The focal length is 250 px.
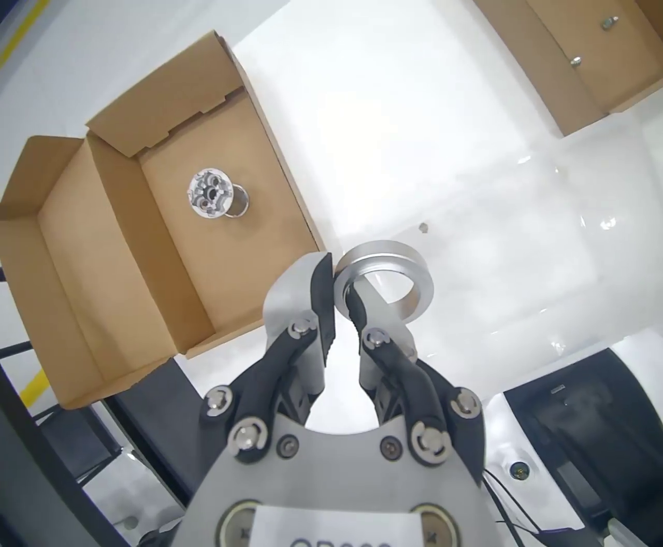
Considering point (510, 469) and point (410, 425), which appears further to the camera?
point (510, 469)

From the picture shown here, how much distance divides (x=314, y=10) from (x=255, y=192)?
9.67 inches

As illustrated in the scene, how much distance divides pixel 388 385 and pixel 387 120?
0.33 m

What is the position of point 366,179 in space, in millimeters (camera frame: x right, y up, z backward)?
(53, 123, -319)

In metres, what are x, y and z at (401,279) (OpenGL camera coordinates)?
(0.100, -0.006, -0.325)

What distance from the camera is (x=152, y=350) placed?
32.5 centimetres

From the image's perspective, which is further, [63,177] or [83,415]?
[83,415]

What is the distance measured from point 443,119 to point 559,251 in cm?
21.8

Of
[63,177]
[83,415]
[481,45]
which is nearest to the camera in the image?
[481,45]

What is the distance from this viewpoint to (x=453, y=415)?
0.07m

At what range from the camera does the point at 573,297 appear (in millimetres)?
297

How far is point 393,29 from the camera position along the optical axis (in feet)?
0.94

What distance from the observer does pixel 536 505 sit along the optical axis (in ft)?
1.81

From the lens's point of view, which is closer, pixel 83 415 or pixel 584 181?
pixel 584 181

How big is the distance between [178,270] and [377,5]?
441 millimetres

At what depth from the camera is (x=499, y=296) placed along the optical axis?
311 millimetres

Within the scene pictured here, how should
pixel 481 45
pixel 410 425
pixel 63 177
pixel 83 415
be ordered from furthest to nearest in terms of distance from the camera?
pixel 83 415, pixel 63 177, pixel 481 45, pixel 410 425

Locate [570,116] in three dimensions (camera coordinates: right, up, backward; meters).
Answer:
(0.278, 0.180, -0.254)

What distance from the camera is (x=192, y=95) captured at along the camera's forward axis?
0.31 m

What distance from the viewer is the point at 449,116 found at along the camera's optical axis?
29.3 centimetres

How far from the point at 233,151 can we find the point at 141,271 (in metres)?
0.20

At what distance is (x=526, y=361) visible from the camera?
314mm

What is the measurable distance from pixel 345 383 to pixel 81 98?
136.7 cm
